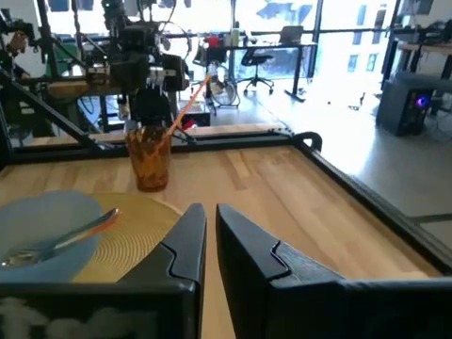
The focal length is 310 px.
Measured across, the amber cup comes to 7.5 cm.
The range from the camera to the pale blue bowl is 46.4 cm.
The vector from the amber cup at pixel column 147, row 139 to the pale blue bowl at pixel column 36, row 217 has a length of 23.0 cm.
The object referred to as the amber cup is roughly 12.9 cm long.
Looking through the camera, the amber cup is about 57.5 cm away.
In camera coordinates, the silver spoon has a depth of 41.7 cm.
